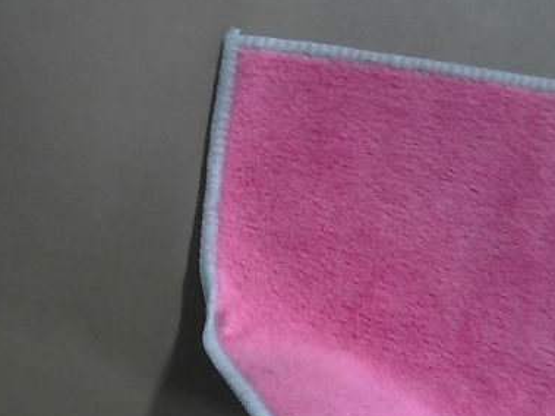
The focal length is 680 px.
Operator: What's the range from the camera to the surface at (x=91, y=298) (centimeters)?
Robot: ~26.0 cm
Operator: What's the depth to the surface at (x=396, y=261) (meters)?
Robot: ~0.272 m
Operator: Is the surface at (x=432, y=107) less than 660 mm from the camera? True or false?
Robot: true
